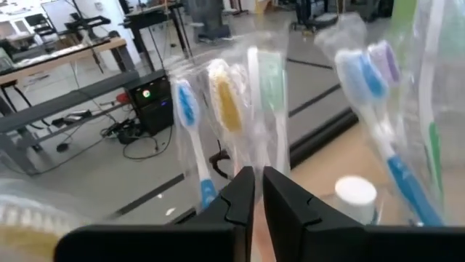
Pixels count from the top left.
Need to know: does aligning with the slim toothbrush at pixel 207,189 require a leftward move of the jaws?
yes

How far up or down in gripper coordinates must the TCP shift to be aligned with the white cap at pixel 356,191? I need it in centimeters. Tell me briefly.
Move 2.1 centimeters down.

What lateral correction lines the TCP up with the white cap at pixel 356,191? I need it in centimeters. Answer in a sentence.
Taken left-right from the claw, the white cap at pixel 356,191 is located 5.9 centimeters right.

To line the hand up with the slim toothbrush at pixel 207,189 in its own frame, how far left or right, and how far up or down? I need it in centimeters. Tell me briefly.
Shift 2.7 centimeters left and 2.6 centimeters down.

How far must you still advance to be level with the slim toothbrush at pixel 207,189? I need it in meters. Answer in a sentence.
Counting only the direction the gripper points, the slim toothbrush at pixel 207,189 is ahead of the jaw tips by 0.027 meters.

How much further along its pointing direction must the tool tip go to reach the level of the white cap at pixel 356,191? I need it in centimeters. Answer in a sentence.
The white cap at pixel 356,191 lies ahead of the gripper tips, along the gripper axis, by 1.7 centimeters.

